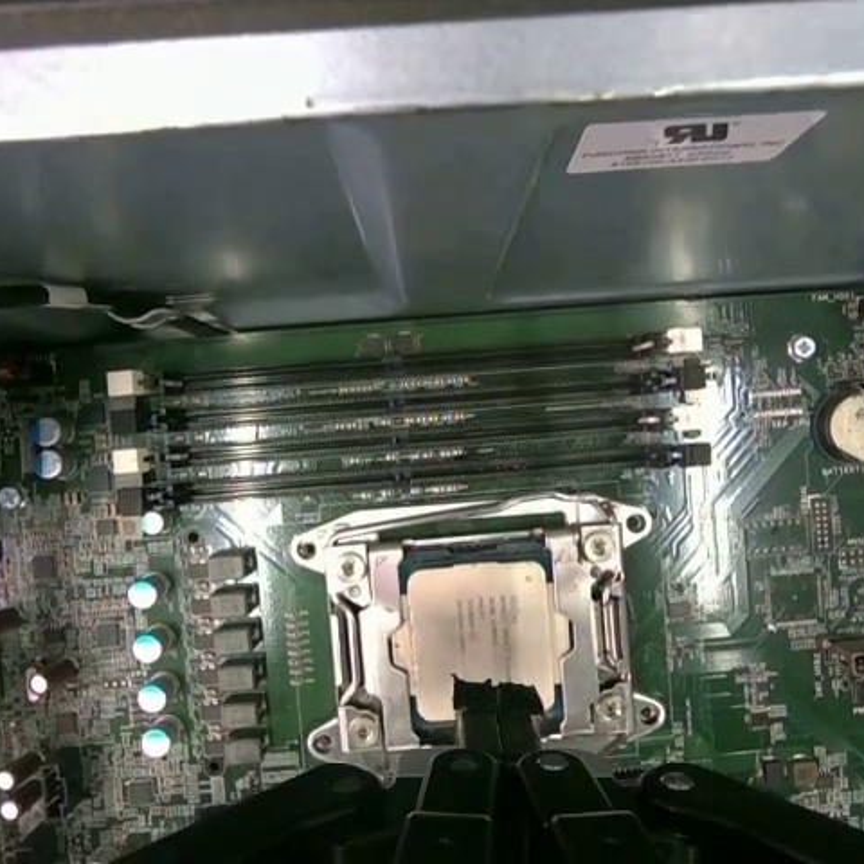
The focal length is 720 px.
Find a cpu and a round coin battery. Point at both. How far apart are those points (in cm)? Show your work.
Cpu: pixel (476, 621), depth ≈ 19.9 cm
Round coin battery: pixel (859, 427), depth ≈ 20.2 cm
Gap in the image plane ≈ 12.2 cm
Depth gap = 20.2 − 19.9 = 0.3 cm
Total distance = √(gap in the image plane² + depth gap²) = √(12.2² + 0.3²) = 12.2 cm
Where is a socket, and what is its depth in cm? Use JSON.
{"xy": [350, 621], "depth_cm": 20.1}
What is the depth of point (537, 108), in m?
0.056
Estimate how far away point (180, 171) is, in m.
0.098
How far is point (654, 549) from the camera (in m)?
0.208
